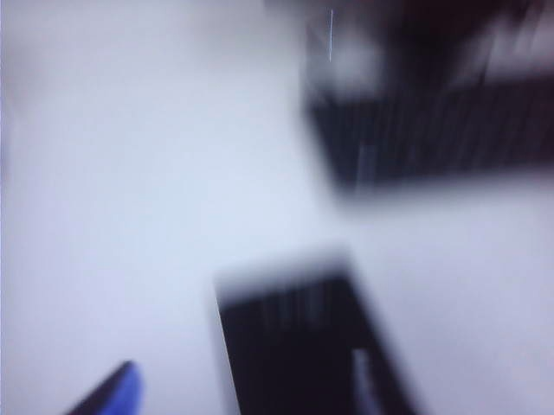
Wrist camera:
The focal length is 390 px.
Query: Left or right: where is the drive at column 294, row 337 relative to the jaws?
Result: Right
Query: The drive at column 294, row 337: how far in front of the fingers, along the direction the hand points? No need to be exact.
Result: Approx. 0.09 m
